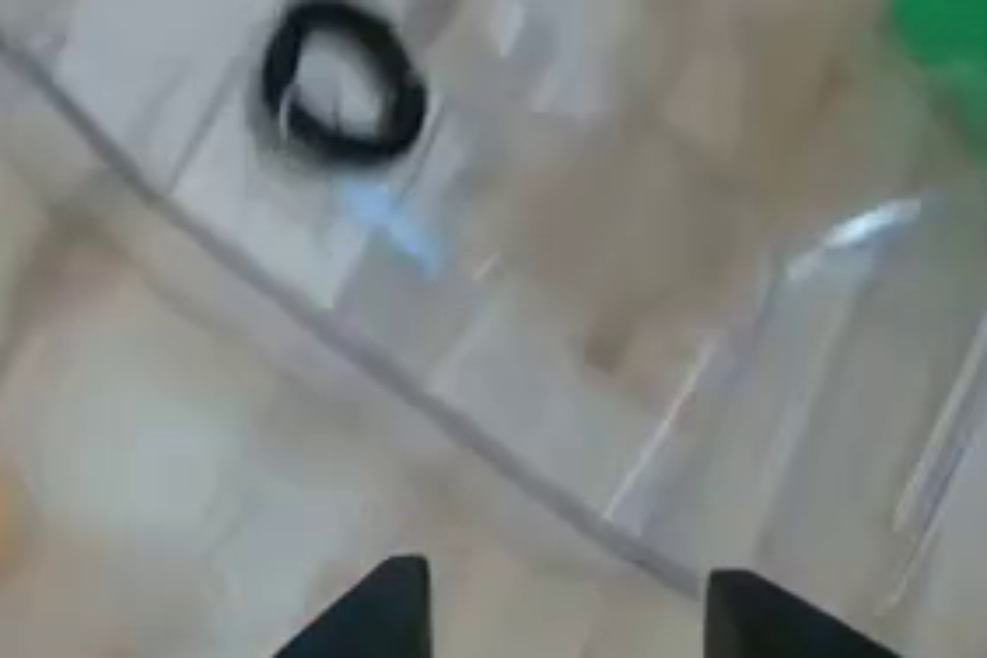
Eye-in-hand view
Can the hand, opened 80 millimetres, get around the black keychain seen at [327, 19]? Answer yes or no.
=> yes
For this image, determine the depth of the black keychain seen at [327, 19]. Measure in mm.
=> 327 millimetres
